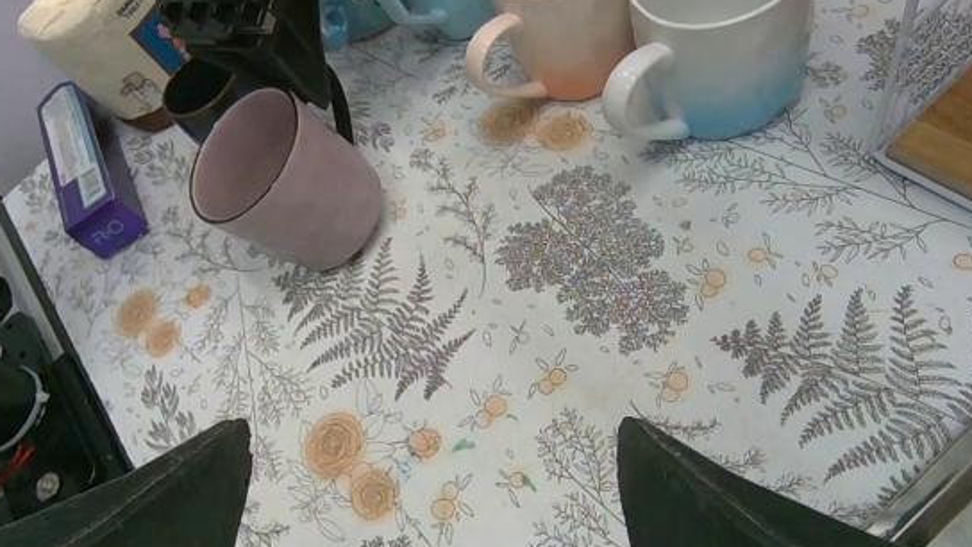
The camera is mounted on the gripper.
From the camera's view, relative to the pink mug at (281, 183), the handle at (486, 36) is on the right.
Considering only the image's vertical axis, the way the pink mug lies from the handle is down.
